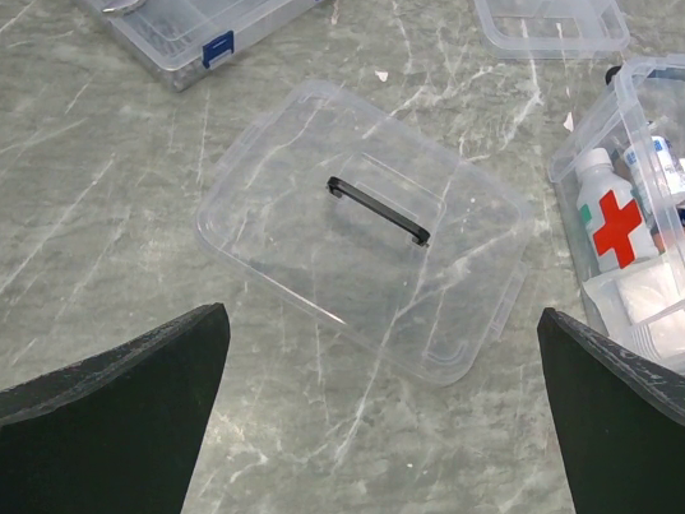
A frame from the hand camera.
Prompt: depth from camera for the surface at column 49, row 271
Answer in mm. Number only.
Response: 375

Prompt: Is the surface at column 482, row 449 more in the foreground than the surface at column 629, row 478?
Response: No

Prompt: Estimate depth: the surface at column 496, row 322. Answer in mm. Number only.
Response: 404

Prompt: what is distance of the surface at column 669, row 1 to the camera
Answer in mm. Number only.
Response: 577

